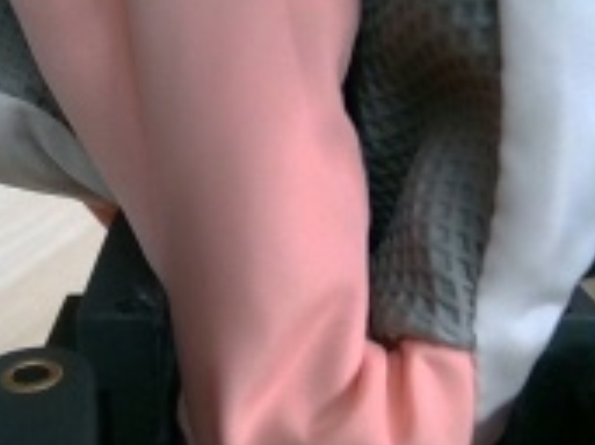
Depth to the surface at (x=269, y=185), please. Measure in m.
Roughly 0.069 m from the viewpoint.
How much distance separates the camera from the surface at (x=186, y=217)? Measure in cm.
Its depth is about 7.2 cm.
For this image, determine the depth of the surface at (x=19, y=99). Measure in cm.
Around 8.4 cm.
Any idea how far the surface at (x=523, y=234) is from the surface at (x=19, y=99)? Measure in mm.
Close to 56 mm.
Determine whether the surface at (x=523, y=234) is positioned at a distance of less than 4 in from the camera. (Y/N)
Y
